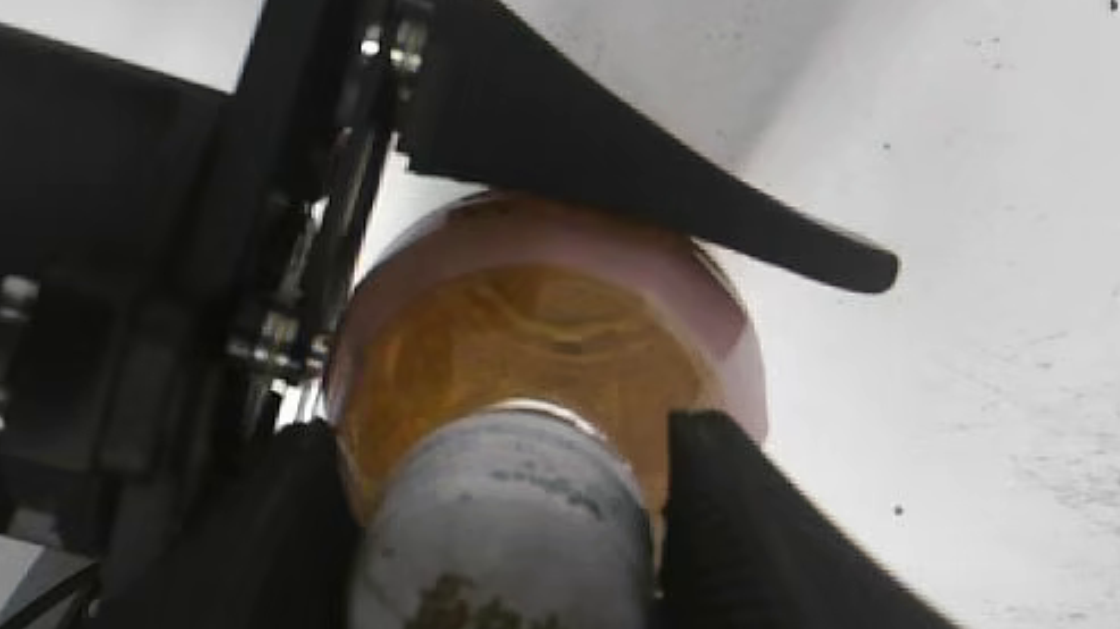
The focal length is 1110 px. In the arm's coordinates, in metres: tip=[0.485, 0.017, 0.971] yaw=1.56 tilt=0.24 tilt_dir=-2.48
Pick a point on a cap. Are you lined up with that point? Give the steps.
Cap: at (503, 611)
Where the gripper would land: (503, 501)
Error right in the image: about 0.003 m
Error up in the image: about -0.002 m
Image right, in the arm's axes = (cos(yaw), sin(yaw)) = (cos(1.56), sin(1.56)) = (0.011, 1.000)
Image up, in the arm's axes = (-sin(yaw), cos(yaw)) = (-1.000, 0.011)
Move = error right * image right + error up * image up = 0.003 * (0.011, 1.000) + (-0.002) * (-1.000, 0.011) = (0.002, 0.003) m
New position = tip + move = (0.485, 0.017) + (0.002, 0.003) = (0.487, 0.020) m
Distance to move = sqrt(0.002^2 + 0.003^2) = 0.004 m
Lined up (within 0.02 m)? 0.004 < 0.02, so yes
